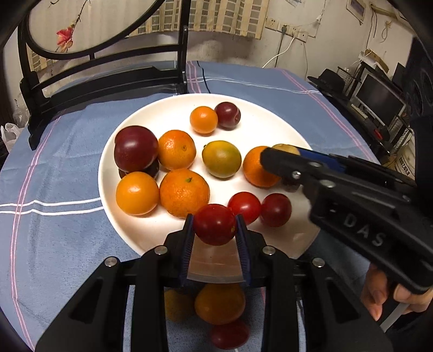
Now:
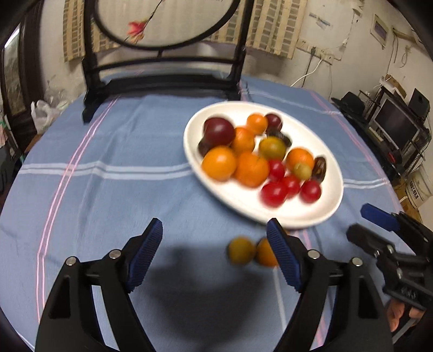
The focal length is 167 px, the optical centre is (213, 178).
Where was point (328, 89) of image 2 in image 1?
[304, 68]
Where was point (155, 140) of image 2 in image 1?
[87, 161]
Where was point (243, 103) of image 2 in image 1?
[186, 96]
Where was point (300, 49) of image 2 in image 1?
[269, 28]
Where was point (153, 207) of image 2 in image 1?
[82, 250]
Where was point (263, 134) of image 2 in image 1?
[215, 131]
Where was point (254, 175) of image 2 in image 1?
[184, 203]
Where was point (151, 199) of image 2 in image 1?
[80, 239]
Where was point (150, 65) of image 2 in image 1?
[111, 66]
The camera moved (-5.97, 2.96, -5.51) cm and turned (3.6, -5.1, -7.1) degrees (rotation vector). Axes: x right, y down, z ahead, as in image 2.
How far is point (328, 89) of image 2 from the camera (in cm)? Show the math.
Same point in image 1: (304, 68)
Lens distortion: too large to triangulate
Depth ≈ 92.4 cm
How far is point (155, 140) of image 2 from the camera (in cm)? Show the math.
Same point in image 1: (87, 161)
Lens distortion: too large to triangulate
Depth ≈ 25.0 cm
